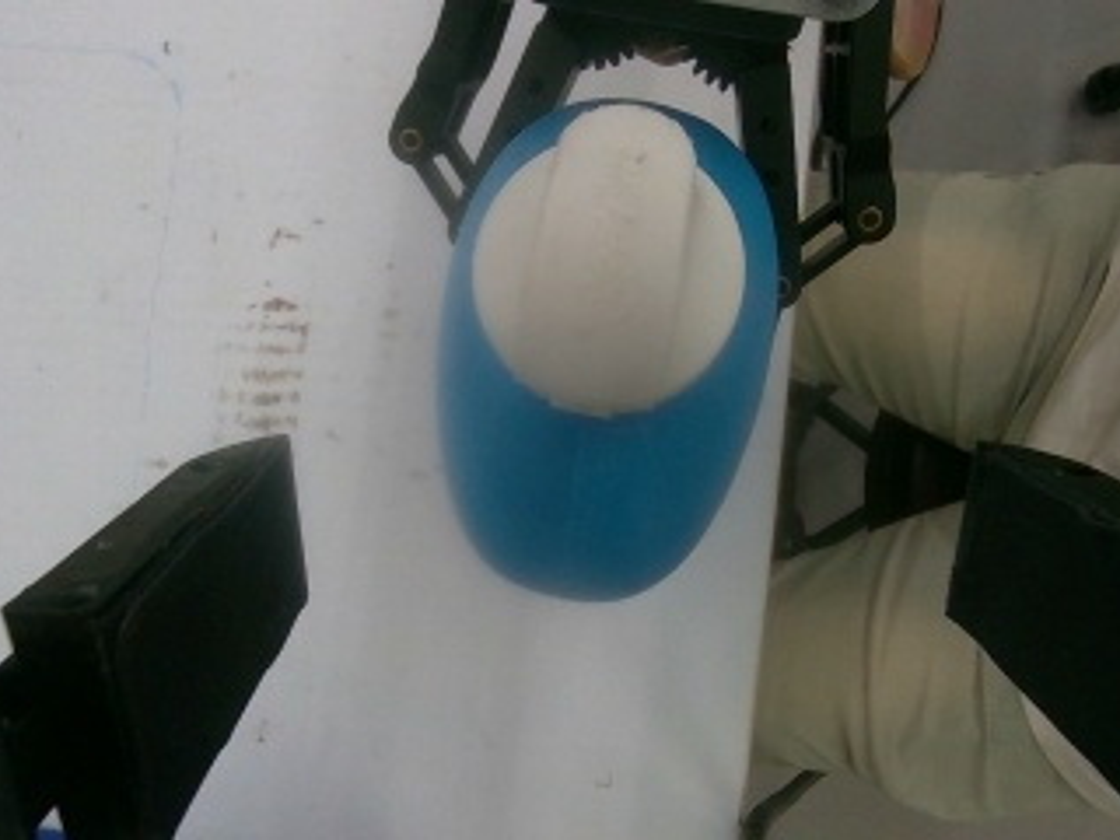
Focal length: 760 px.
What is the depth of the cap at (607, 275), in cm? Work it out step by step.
True span: about 3.4 cm
Opposite edges: (511, 371), (707, 176)
Span in the image = sqrt((707 - 511)^2 + (371 - 176)^2) = 276 px
Depth = focal length * true span / span in the image = 760 * 3.4 / 276 = 9.4 cm
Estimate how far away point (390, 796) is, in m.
0.348
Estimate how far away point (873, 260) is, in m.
0.469
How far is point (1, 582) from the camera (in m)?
0.365
